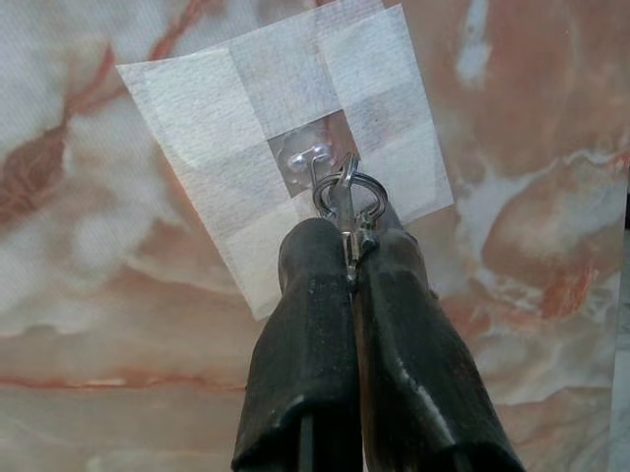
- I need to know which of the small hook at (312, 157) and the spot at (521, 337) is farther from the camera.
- The spot at (521, 337) lies farther out.
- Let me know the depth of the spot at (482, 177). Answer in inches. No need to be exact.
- Roughly 7 inches from the viewpoint.
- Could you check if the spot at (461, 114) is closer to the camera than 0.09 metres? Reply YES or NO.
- NO
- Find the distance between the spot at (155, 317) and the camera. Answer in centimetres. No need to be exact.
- I'd estimate 15 centimetres.
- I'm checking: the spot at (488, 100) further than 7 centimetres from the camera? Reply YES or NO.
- YES
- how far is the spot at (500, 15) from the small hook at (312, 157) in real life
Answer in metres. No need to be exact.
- Around 0.08 metres.
